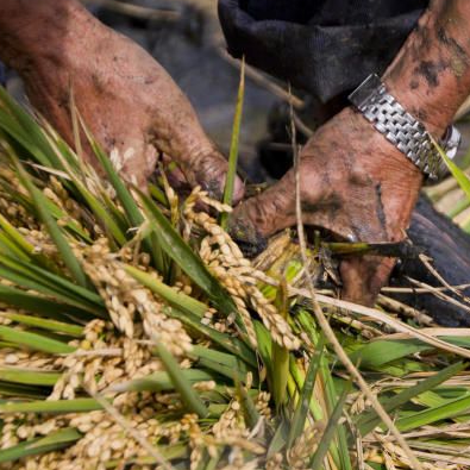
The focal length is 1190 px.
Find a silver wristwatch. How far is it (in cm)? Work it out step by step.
Position in the image: (403, 127)
Edges: (358, 87), (446, 165)
Span in the image = sqrt((446 - 358)^2 + (165 - 87)^2) = 118 px
Physical span: about 6.3 cm
Distance = focal length * physical span / span in the image = 1190 * 6.3 / 118 = 63.5 cm
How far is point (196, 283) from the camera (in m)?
0.590
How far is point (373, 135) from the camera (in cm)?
63.4
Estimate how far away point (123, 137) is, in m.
0.662
